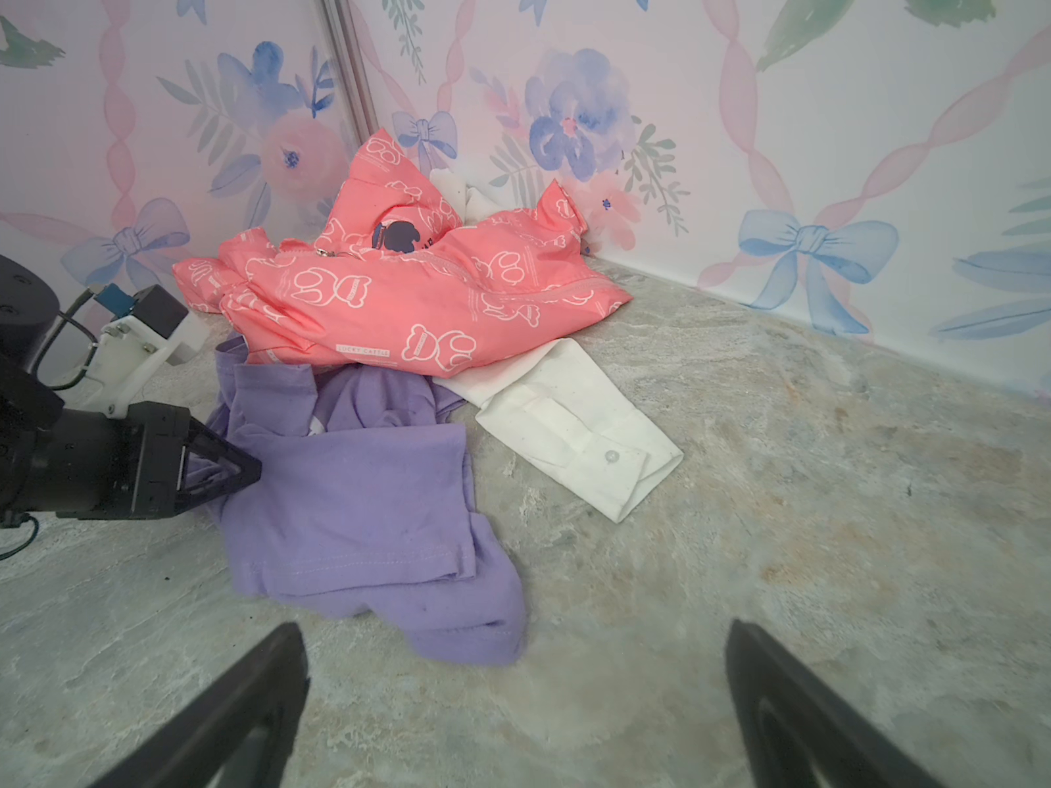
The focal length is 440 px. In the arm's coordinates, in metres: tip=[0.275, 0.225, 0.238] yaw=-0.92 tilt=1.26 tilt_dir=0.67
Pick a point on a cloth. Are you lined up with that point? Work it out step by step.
Cloth: pixel (558, 412)
Spot straight below the gripper: (534, 784)
Gap right in the image: about 0.032 m
Gap up in the image: about 0.251 m
Image right, in the arm's axes = (cos(yaw), sin(yaw)) = (cos(-0.92), sin(-0.92)) = (0.606, -0.796)
Image up, in the arm's axes = (-sin(yaw), cos(yaw)) = (0.796, 0.606)
Move = gap right * image right + gap up * image up = 0.032 * (0.606, -0.796) + 0.251 * (0.796, 0.606) = (0.219, 0.127) m
New position = tip + move = (0.275, 0.225) + (0.219, 0.127) = (0.494, 0.352) m
Length of the move = sqrt(0.219^2 + 0.127^2) = 0.253 m
Lined up (within 0.02 m)? 0.253 >= 0.02, so no
